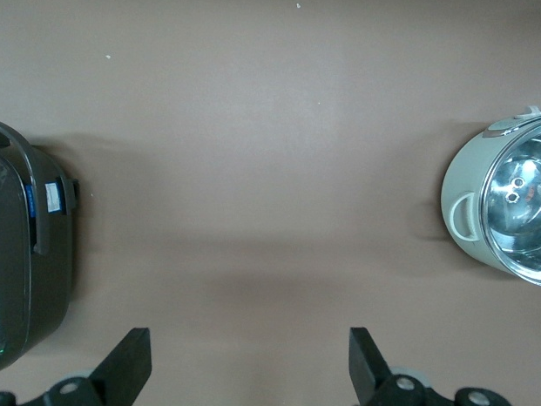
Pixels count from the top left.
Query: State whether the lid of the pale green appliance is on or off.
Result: The lid is on.
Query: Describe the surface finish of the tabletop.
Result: plain and smooth, with a few specks
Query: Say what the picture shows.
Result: A black appliance with a handle sits at the left and a pale green pot-like appliance with a clear lid sits at the right on a plain beige surface, with two dark gripper fingers at the bottom.
Query: dist the black rice cooker @ (26, 256) to the pot @ (465, 181) in m?
Result: 0.648m.
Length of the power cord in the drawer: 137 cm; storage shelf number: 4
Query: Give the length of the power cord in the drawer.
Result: 137 cm
